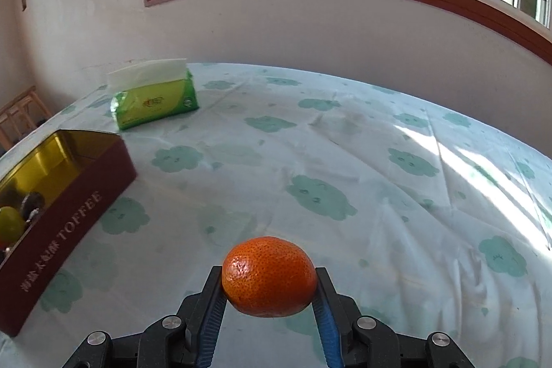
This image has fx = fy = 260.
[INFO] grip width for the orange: 0.039 m
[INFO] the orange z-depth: 0.094 m
